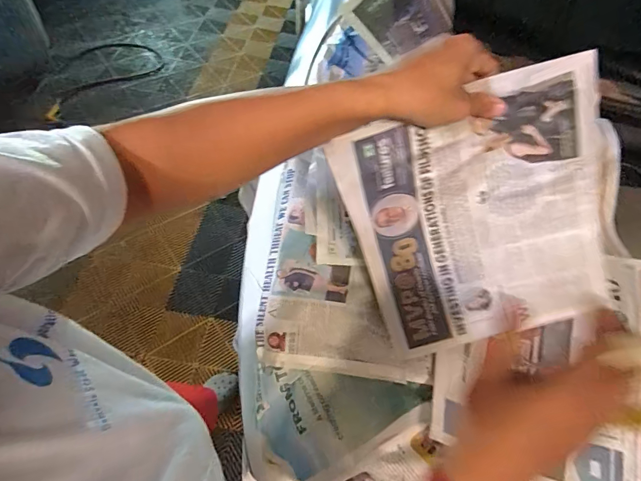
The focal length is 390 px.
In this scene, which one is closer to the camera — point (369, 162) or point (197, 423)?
point (369, 162)

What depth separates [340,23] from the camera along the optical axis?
2.674ft

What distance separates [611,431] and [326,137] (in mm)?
474

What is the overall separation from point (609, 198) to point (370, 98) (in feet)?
1.890

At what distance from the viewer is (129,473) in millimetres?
306

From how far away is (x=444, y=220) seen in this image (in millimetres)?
477

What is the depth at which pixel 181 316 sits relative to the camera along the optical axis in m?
1.606

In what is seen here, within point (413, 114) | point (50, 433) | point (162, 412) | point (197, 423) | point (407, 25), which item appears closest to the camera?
point (50, 433)

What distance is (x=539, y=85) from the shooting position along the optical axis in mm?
367

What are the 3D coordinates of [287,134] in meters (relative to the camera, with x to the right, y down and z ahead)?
(-0.030, -0.096, 0.349)

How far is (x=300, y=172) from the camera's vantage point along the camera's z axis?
2.011 feet

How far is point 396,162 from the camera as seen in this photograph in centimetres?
41.5

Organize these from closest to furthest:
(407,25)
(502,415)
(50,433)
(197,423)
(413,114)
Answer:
(50,433) < (502,415) < (413,114) < (197,423) < (407,25)

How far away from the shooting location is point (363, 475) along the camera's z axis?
462mm

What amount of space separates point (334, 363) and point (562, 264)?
31.0 centimetres

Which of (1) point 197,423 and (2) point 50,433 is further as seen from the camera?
(1) point 197,423

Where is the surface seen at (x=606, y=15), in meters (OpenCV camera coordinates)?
(0.522, -0.410, 0.700)

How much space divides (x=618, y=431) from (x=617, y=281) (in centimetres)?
18.9

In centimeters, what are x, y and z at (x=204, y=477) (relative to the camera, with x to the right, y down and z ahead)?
(-12.5, 25.6, 42.7)

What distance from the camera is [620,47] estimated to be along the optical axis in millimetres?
734

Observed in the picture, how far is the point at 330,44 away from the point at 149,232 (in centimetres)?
138.5

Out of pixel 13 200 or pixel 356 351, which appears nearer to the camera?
pixel 13 200

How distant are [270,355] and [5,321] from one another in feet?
1.058
